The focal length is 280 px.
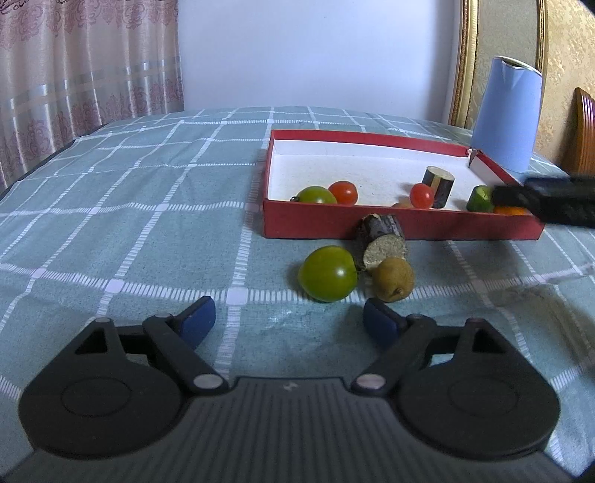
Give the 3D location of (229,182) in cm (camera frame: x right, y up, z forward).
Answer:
(-6.5, 5.7, 29.4)

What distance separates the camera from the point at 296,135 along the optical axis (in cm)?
34.6

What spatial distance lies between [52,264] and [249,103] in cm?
114.2

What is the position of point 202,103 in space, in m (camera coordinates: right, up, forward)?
(-0.417, 0.629, 1.183)

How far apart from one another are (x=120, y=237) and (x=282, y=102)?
1.070 m

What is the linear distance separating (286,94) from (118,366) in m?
1.204

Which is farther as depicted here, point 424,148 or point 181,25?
point 181,25

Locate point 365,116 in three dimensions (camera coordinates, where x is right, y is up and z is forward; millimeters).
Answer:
(184, 284, 608)

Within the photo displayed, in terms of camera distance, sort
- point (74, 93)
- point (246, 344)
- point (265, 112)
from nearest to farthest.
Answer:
point (246, 344), point (265, 112), point (74, 93)

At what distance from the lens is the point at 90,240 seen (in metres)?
0.205

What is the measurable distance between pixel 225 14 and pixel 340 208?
4.000ft

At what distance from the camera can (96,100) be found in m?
0.721

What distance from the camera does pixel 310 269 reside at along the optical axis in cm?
15.9

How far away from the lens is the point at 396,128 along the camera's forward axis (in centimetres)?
51.6

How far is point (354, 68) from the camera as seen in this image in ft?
3.109

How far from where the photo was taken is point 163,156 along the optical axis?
362 millimetres

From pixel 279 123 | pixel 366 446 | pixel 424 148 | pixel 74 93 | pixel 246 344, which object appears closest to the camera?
pixel 366 446

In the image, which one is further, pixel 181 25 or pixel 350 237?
pixel 181 25

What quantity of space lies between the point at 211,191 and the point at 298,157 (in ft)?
0.421

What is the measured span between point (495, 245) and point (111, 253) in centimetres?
35.0

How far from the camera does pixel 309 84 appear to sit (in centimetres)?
103.1

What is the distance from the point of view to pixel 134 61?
2.895ft
